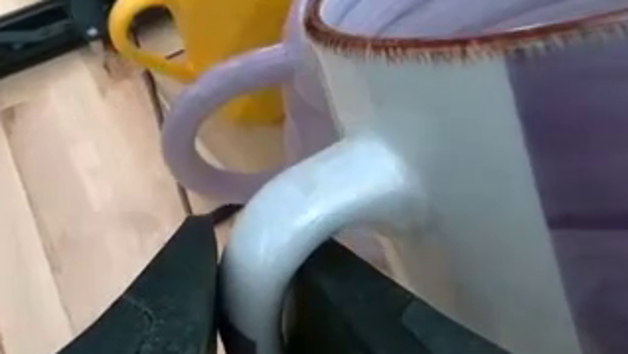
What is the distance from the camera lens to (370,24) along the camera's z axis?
0.133 metres

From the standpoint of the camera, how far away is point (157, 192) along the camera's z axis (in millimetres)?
492

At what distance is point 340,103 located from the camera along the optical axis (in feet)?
0.318

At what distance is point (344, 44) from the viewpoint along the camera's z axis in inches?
3.56

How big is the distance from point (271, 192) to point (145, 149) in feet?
1.476

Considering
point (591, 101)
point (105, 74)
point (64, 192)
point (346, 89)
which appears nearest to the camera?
point (591, 101)

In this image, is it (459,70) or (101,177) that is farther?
(101,177)

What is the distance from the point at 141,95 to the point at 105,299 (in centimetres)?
20.2

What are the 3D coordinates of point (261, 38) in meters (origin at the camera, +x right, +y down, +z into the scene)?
(-0.024, -0.063, 0.288)

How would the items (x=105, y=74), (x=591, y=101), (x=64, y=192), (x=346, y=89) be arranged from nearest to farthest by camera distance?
(x=591, y=101), (x=346, y=89), (x=64, y=192), (x=105, y=74)

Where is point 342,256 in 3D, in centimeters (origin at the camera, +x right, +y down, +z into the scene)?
(0.3, 1.1, 9.1)

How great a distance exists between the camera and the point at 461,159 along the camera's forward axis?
82mm

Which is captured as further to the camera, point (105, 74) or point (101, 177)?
point (105, 74)

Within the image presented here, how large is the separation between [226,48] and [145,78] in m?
0.302

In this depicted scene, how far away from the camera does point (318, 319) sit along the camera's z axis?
3.28 inches

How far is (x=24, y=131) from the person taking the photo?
532 millimetres

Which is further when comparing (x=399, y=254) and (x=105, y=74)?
(x=105, y=74)

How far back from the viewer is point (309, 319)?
8.8 cm

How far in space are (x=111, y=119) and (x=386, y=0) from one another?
450mm

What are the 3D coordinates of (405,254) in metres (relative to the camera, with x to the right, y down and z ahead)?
(0.013, 0.011, 0.098)

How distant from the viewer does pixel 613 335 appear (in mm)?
88
